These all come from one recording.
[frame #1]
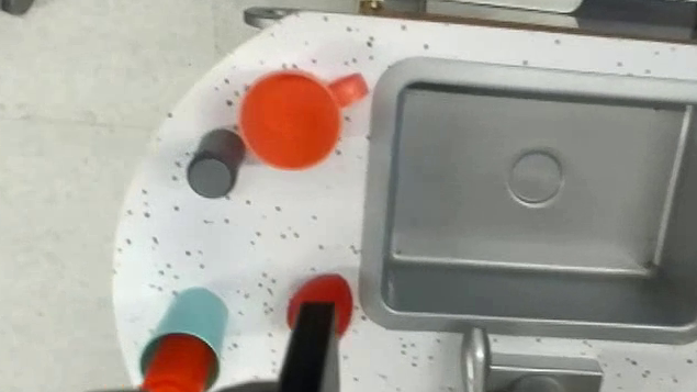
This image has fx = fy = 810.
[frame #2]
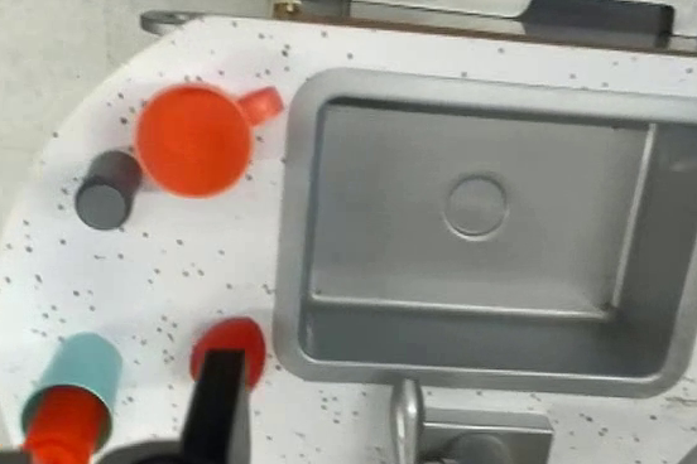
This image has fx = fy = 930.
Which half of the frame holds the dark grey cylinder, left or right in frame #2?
Left.

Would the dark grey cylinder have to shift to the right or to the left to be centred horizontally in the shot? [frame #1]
Right.

